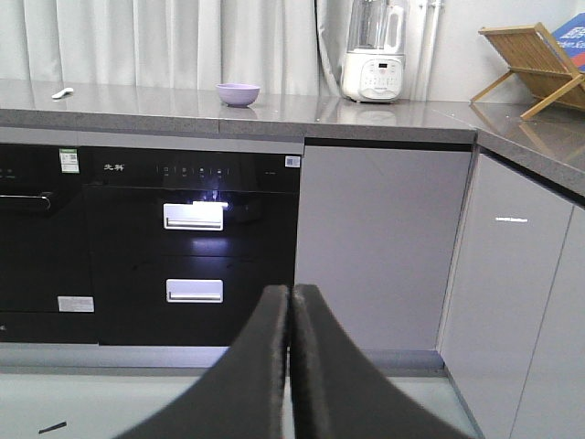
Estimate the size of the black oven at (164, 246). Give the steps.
Actual span ≈ 58.0 cm
Edge pixels: (89, 245), (294, 250)
Span in the image = √((294 - 89)² + (250 - 245)²) = 205 px
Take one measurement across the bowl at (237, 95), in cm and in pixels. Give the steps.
Actual span ≈ 11.1 cm
Edge pixels: (219, 95), (257, 95)
Span in the image = 257 - 219 = 38 px
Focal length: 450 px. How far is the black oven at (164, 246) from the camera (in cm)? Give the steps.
Depth = focal length × actual span / span in the image = 450 × 58.0 / 205 = 127.3 cm
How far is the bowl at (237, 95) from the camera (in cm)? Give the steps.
Depth = focal length × actual span / span in the image = 450 × 11.1 / 38 = 131.4 cm
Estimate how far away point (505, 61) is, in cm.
177.3
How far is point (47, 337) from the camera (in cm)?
134.9
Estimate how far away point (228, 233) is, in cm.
129.7
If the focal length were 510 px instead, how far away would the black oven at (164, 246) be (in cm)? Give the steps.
Depth = focal length × actual span / span in the image = 510 × 58.0 / 205 = 144.3 cm
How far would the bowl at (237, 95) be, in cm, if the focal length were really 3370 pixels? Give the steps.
Depth = focal length × actual span / span in the image = 3370 × 11.1 / 38 = 984.4 cm
